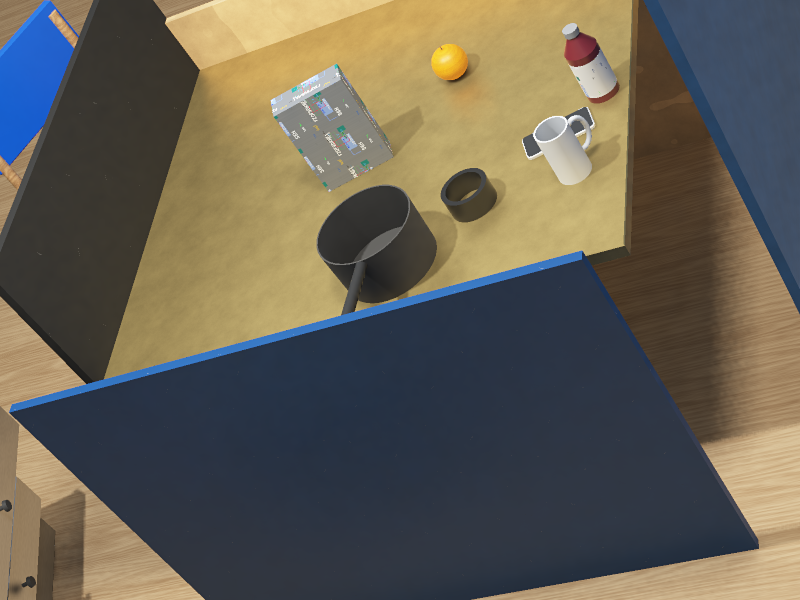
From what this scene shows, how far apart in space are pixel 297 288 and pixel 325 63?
2.368 feet

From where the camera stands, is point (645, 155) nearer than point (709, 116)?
No

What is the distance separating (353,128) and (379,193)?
0.225 metres

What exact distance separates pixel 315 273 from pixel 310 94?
1.161 ft

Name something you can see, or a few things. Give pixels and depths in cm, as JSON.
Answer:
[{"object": "pot", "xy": [369, 234], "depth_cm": 313.3}, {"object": "mug", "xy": [564, 148], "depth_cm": 290.8}]

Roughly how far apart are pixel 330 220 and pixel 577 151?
493mm

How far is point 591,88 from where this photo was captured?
120.50 inches

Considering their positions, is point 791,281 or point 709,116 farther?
point 791,281

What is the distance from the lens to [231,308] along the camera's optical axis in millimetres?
3226

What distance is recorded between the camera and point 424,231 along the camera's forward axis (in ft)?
9.838

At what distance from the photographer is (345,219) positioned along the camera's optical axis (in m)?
3.094

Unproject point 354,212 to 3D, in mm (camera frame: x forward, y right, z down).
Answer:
(3096, -88, -169)

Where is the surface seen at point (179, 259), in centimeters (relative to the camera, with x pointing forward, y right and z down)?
(343.1, -47.1, -8.6)

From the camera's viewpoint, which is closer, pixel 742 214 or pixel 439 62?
pixel 439 62

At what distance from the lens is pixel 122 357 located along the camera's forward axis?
329.7cm

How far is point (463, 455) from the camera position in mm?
2954

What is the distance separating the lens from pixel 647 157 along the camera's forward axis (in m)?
3.960

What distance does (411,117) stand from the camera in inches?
132.27
